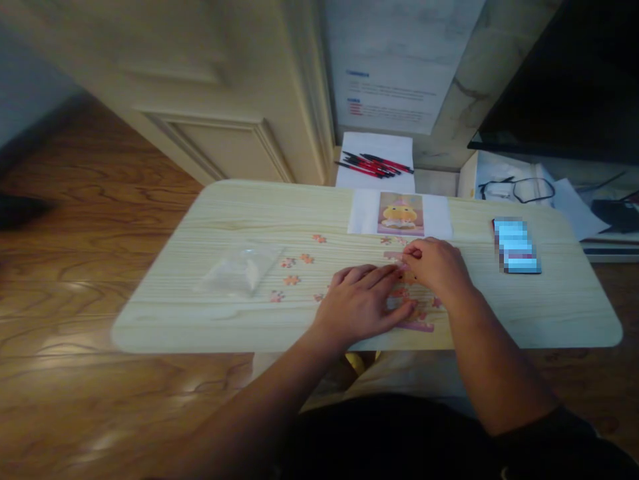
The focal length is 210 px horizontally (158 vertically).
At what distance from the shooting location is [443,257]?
259 millimetres

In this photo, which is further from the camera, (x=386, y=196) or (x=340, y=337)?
(x=386, y=196)

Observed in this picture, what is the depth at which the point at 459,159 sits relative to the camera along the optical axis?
2.225 feet

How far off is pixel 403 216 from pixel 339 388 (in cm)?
45.6

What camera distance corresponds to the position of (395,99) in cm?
53.7

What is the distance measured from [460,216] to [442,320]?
28.1 cm

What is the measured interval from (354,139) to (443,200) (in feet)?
1.250

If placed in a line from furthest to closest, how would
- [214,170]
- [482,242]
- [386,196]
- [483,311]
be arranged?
1. [214,170]
2. [386,196]
3. [482,242]
4. [483,311]

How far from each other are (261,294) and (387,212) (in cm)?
28.9

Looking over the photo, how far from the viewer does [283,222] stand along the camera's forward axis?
1.425 ft

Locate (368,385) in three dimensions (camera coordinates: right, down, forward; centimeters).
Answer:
(8.7, 35.9, 38.1)

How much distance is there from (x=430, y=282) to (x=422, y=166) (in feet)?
2.289

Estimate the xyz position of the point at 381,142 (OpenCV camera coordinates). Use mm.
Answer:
(178, -388, 607)

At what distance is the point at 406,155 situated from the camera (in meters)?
0.573

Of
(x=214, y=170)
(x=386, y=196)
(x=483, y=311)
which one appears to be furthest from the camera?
(x=214, y=170)

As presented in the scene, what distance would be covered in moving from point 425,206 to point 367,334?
33.9 centimetres

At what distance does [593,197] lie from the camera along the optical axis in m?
0.500

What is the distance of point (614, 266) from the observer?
0.731 metres

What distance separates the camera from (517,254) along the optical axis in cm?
30.2

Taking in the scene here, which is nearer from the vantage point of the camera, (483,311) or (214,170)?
(483,311)

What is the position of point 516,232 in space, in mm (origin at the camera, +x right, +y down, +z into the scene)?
(408, -24, 343)

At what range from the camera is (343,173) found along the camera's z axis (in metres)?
0.579

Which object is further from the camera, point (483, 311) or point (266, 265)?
point (266, 265)
